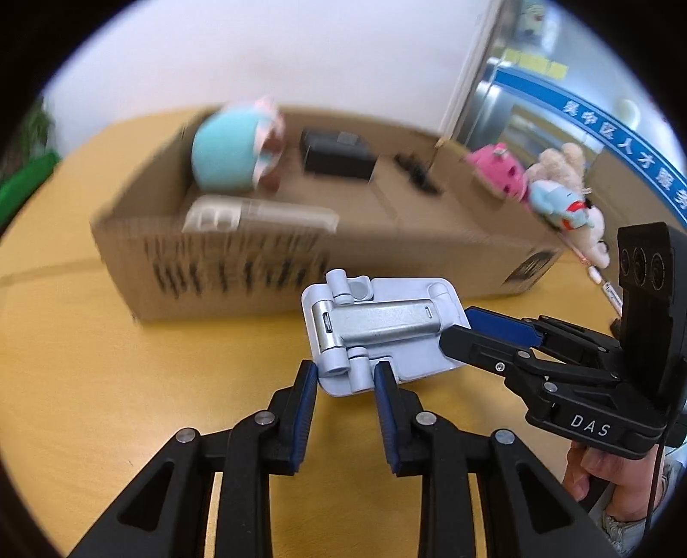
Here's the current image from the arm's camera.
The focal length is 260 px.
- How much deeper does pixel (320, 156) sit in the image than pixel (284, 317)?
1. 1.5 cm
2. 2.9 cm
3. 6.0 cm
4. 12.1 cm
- 4
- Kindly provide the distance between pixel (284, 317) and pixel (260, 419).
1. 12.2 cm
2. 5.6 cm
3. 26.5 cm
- 1
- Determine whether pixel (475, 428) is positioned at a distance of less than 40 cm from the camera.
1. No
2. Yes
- 2
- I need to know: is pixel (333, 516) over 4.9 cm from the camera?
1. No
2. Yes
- 2
